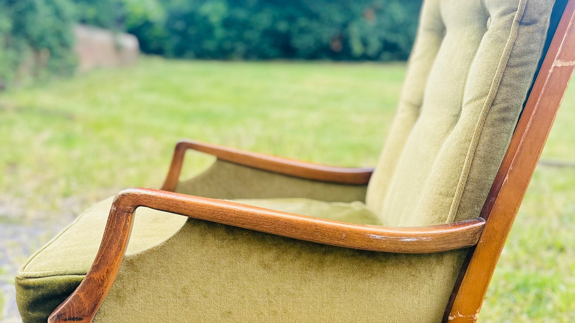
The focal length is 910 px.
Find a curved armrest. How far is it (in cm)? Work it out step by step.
Pixel: (257, 223)
Endpoints: (100, 248), (482, 220)
Span in pixels = sqrt((482 - 100)^2 + (248 - 220)^2) = 383 px
True span ≈ 49.7 cm
Distance = focal length * true span / span in pixels = 910 * 49.7 / 383 = 118.1 cm
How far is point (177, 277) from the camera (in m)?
1.217
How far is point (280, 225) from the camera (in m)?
1.185
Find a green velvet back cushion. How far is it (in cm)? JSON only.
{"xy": [471, 73], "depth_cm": 132.3}
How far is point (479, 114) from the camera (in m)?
1.268
